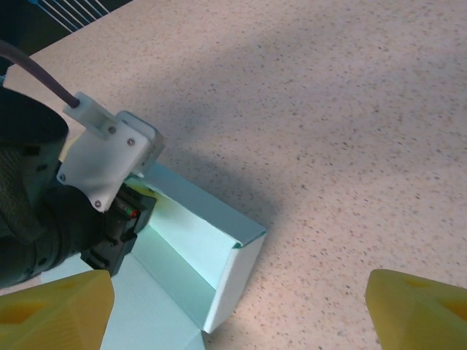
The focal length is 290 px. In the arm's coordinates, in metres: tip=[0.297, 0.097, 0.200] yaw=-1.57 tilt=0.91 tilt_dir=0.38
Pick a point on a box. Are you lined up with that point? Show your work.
Box: pixel (180, 282)
Going straight down, the gripper lands at: (330, 284)
Gap right in the picture ~ -0.148 m
Gap up in the picture ~ 0.003 m
Picture right, in the arm's axes = (cos(yaw), sin(yaw)) = (cos(-1.57), sin(-1.57)) = (0.001, -1.000)
Picture up, in the arm's axes = (-sin(yaw), cos(yaw)) = (1.000, 0.001)
Move = gap right * picture right + gap up * picture up = -0.148 * (0.001, -1.000) + 0.003 * (1.000, 0.001) = (0.003, 0.148) m
Target = tip + move = (0.297, 0.097) + (0.003, 0.148) = (0.300, 0.245) m
Distance to move = sqrt(0.003**2 + 0.148**2) = 0.148 m
Lined up (within 0.02 m)? 0.148 >= 0.02, so no
